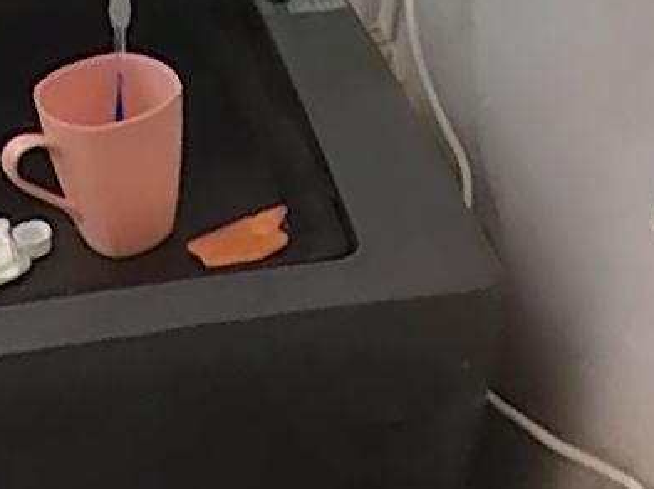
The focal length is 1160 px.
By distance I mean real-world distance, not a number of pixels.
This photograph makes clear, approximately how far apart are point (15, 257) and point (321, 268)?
20.8 centimetres

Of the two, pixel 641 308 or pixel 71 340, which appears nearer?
pixel 71 340

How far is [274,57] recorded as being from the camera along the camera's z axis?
112.8 centimetres

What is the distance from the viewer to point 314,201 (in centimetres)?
87.1

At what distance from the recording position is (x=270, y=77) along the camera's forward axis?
1.129 metres

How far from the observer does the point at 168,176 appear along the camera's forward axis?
2.535 feet

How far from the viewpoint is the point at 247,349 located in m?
0.744

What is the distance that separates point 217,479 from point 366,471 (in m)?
0.108

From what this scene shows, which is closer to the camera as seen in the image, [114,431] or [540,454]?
[114,431]

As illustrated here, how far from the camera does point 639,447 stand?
2.611 feet

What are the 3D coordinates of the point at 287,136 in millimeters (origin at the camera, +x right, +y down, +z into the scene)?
(-40, -106, 1150)

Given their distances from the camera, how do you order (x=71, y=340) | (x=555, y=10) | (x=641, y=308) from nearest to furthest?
(x=71, y=340), (x=641, y=308), (x=555, y=10)

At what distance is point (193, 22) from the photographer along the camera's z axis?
1.079 meters

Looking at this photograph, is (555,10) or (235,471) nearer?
(235,471)

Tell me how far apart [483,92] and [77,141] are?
514 mm

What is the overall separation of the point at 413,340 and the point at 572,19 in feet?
1.530

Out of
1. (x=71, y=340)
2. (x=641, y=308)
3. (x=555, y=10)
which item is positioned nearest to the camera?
(x=71, y=340)

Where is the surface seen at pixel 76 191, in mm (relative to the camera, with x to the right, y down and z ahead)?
(-166, -35, 754)

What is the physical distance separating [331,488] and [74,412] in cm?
20.7

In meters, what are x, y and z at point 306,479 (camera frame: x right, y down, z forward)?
(-0.015, 0.169, 0.829)

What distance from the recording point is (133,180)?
76.3cm

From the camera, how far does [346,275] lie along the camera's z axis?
29.53 inches

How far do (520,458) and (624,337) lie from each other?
0.373 ft
